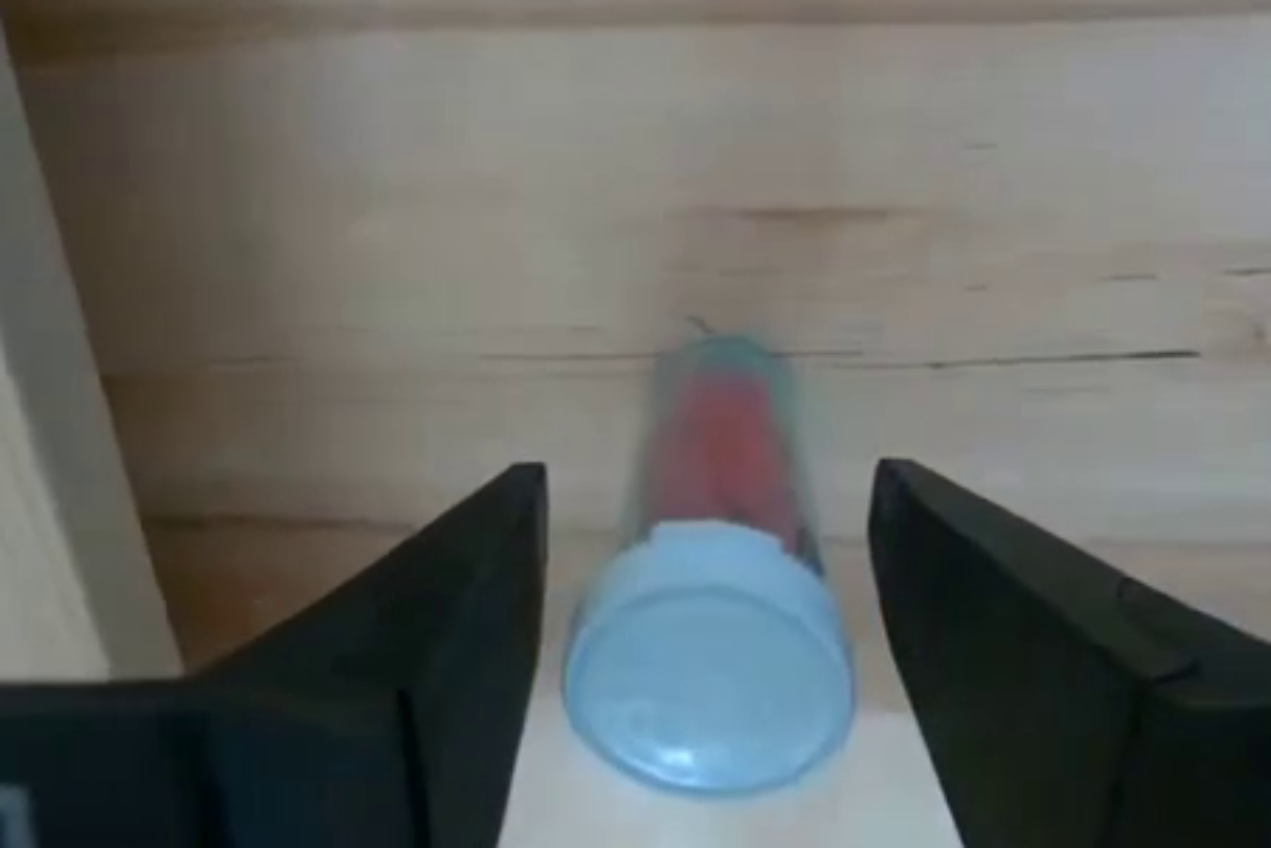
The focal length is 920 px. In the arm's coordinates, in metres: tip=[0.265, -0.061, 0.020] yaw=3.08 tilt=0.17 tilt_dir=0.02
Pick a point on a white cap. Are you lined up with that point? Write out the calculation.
White cap: at (705, 646)
Going straight down, the gripper lands at: (711, 502)
Gap right in the picture ≈ 0.001 m
Gap up in the picture ≈ -0.002 m
Picture right, in the arm's axes = (cos(yaw), sin(yaw)) = (cos(3.08), sin(3.08)) = (-0.998, 0.062)
Picture up, in the arm's axes = (-sin(yaw), cos(yaw)) = (-0.062, -0.998)
Move = gap right · picture right + gap up · picture up = 0.001 · (-0.998, 0.062) + (-0.002) · (-0.062, -0.998) = (-0.001, 0.002) m
Goal = tip + move = (0.265, -0.061) + (-0.001, 0.002) = (0.264, -0.059) m
Length of the move = √((-0.001)² + 0.002²) = 0.002 m
Lined up (within 0.02 m)? 0.002 < 0.02, so yes
